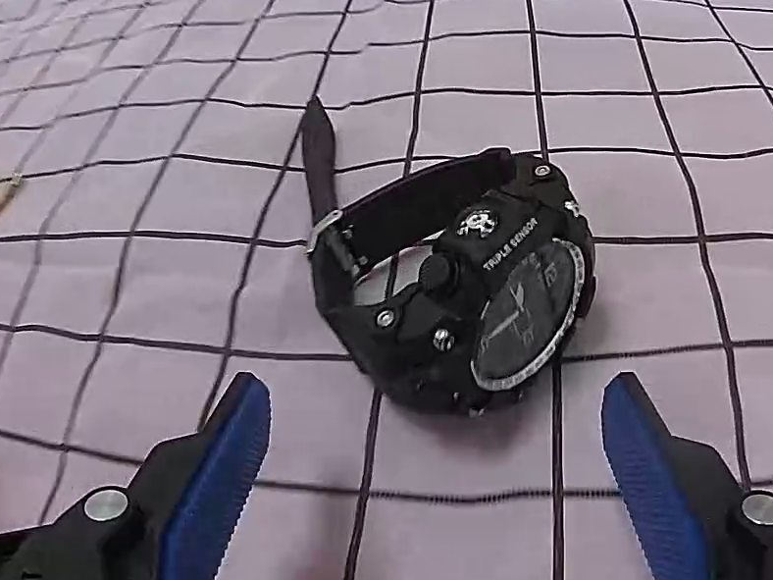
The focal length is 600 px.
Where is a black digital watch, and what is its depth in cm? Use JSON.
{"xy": [506, 282], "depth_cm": 12.0}
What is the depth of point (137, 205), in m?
0.207
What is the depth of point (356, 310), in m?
0.131
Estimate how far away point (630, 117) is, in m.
0.213
